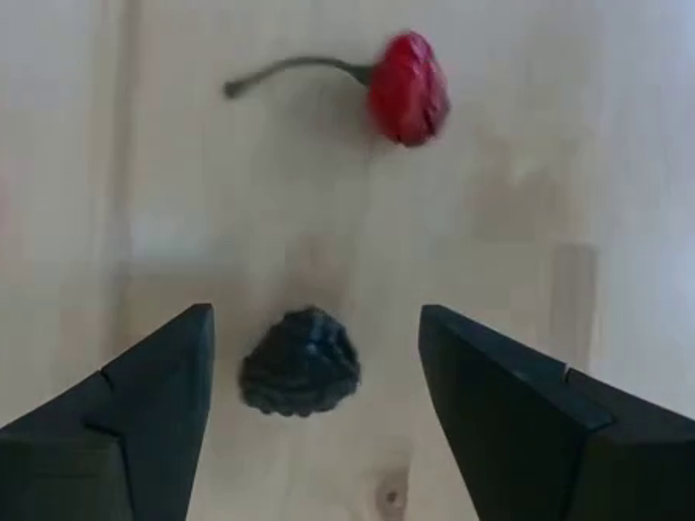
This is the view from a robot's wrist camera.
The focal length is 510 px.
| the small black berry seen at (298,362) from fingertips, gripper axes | Left 0.7 centimeters, then down 0.6 centimeters, then back 0.4 centimeters |
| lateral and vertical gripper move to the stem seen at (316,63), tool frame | Left 0.2 centimeters, then up 5.3 centimeters |
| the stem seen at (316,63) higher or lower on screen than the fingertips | Higher |
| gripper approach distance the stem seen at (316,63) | 3.4 centimeters |
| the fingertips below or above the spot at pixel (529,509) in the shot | Above |
